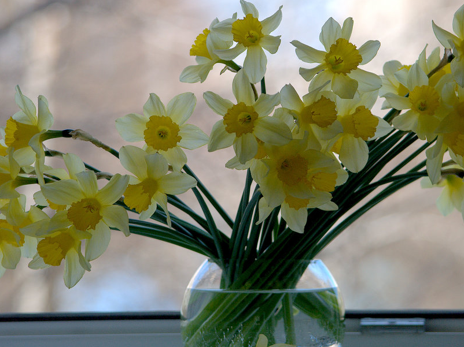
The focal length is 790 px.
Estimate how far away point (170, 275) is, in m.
0.99
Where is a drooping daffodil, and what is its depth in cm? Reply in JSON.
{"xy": [88, 208], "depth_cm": 67.6}
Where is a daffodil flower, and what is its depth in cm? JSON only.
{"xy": [297, 181], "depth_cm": 66.6}
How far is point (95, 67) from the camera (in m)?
1.01
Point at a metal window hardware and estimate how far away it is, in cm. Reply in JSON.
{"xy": [392, 325], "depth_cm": 91.8}
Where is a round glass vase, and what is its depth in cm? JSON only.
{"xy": [265, 315], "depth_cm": 75.7}
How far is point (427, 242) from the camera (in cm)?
98.2
